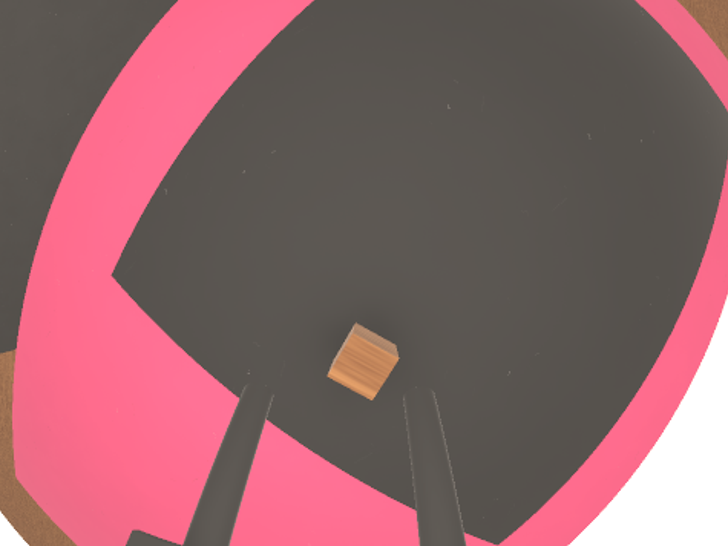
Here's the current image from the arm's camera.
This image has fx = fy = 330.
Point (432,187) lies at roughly 165 mm from the camera.
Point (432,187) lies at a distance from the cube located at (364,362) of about 95 mm.
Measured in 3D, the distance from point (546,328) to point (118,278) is 267 mm.
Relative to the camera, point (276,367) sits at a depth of 172 mm.
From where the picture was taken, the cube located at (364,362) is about 145 mm away.
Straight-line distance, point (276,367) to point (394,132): 143 mm.
